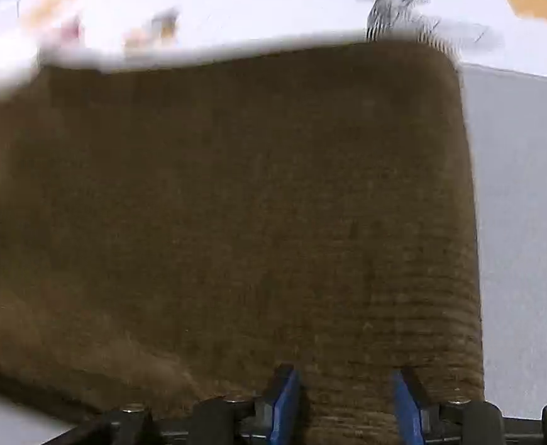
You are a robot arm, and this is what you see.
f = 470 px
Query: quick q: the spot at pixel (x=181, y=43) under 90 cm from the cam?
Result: yes
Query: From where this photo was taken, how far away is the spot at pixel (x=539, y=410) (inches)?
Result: 7 in
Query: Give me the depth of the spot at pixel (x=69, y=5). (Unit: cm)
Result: 59 cm
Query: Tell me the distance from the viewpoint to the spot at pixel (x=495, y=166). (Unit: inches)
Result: 11 in
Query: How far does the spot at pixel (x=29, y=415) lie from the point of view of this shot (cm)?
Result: 18 cm
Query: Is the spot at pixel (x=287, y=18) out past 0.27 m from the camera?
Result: yes
